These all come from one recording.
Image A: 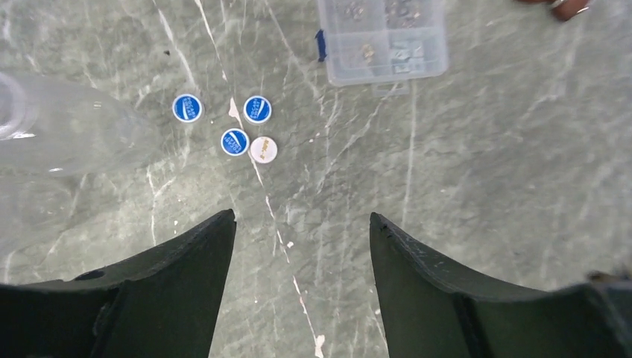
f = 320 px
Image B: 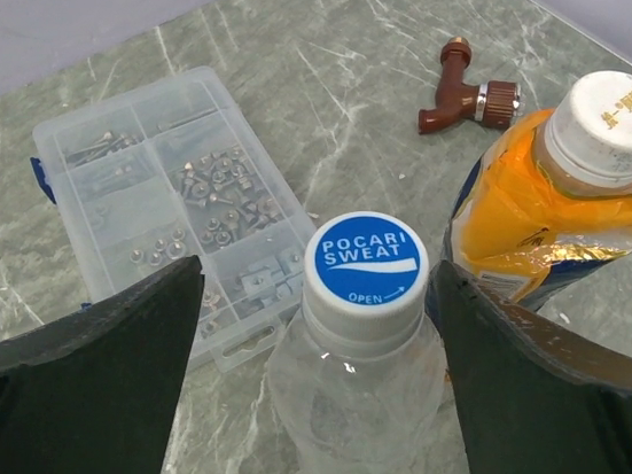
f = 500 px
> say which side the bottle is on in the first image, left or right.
left
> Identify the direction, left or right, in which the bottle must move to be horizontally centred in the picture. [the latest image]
left
